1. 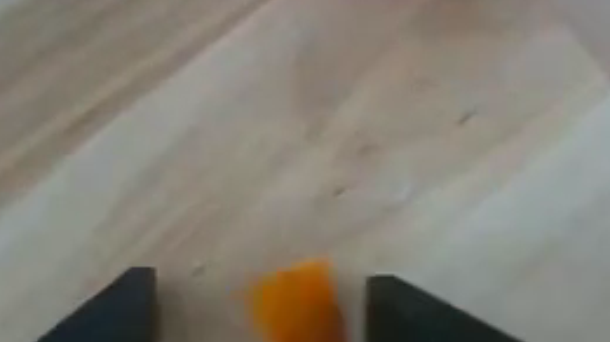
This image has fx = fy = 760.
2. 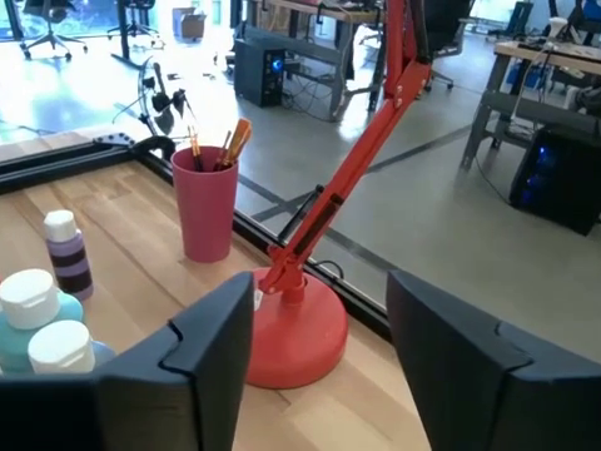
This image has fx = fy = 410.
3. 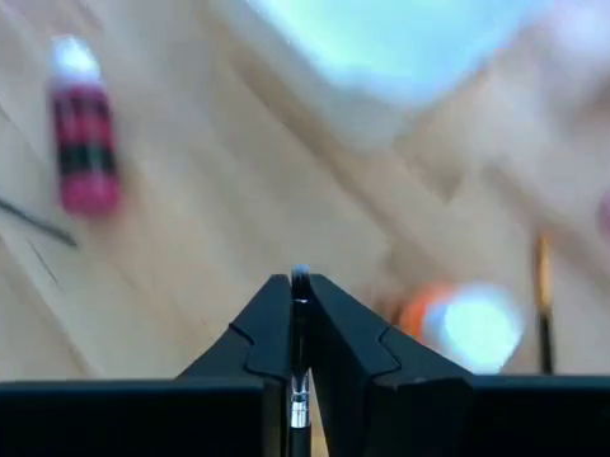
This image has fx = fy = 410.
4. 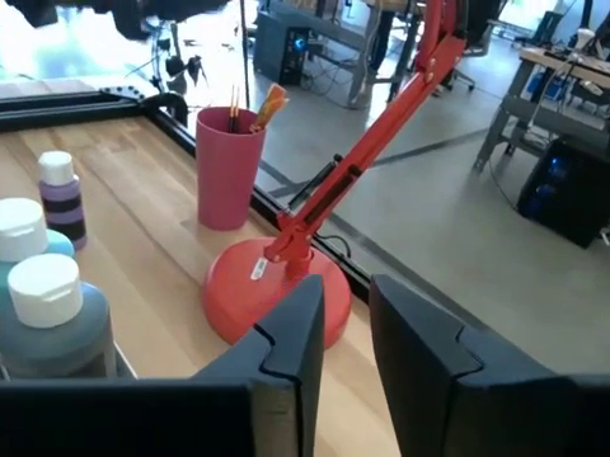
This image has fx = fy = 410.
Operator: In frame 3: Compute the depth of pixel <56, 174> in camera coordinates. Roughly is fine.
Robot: 24 cm
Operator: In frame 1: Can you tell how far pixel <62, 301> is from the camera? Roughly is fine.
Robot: 10 cm
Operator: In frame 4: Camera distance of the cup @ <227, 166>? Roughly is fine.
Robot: 45 cm
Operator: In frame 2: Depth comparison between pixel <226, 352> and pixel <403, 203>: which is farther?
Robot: pixel <403, 203>
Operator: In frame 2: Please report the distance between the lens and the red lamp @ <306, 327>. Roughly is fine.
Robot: 40 cm
